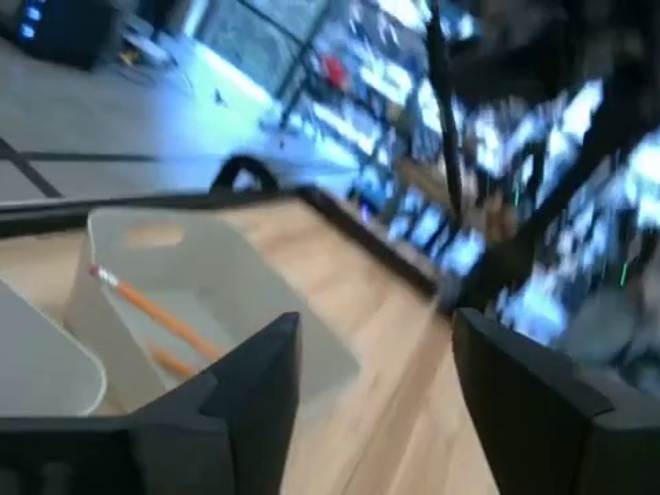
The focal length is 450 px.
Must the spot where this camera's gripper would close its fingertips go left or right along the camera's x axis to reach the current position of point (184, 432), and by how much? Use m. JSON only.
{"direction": "left", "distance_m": 0.026}

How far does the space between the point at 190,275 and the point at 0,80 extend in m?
2.615

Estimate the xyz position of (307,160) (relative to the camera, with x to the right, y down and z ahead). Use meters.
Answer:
(-0.199, -0.768, 3.941)

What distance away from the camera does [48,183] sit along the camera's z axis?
184.5 cm

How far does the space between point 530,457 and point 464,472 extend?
42.0 centimetres

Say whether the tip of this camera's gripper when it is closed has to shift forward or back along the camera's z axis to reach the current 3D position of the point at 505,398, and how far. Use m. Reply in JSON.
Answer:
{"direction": "back", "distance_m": 0.030}

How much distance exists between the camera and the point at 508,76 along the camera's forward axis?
0.292 m

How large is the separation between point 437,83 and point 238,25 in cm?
458.6

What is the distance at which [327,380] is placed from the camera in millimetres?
350

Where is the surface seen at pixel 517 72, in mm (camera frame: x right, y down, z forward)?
(124, -115, 291)

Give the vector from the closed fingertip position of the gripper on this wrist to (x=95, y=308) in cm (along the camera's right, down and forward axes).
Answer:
(-16.3, 1.9, 17.8)

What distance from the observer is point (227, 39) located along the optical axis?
14.290ft

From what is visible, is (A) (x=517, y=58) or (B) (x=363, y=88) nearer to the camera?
(A) (x=517, y=58)

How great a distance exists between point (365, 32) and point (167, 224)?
4084mm

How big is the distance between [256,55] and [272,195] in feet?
13.248

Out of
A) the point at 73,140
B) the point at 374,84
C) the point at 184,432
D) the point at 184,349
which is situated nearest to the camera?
the point at 184,432

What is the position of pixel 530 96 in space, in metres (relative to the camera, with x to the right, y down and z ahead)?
(0.132, -0.100, 0.293)

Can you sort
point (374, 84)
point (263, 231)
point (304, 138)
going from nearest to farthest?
point (263, 231), point (374, 84), point (304, 138)

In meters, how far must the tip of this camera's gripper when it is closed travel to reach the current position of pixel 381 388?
0.390

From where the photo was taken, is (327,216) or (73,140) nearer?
(327,216)

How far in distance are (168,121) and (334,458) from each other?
3163 millimetres

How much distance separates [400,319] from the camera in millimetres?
645

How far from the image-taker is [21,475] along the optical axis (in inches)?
1.46

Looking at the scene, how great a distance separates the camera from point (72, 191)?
189.3cm

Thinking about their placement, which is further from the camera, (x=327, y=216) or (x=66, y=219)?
(x=327, y=216)

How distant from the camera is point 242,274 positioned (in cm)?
39.8

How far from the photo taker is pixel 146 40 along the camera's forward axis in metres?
3.920
